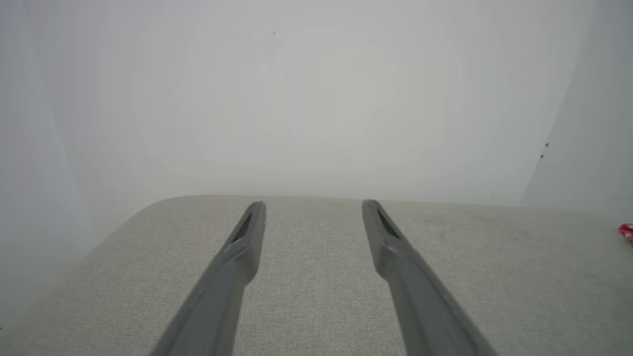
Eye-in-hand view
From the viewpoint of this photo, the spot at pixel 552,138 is 70 cm away.
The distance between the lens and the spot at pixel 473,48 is 59 cm.
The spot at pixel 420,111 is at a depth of 64 cm.
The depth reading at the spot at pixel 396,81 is 61 cm.
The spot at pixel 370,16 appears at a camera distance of 55 cm.
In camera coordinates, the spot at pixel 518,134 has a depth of 69 cm.
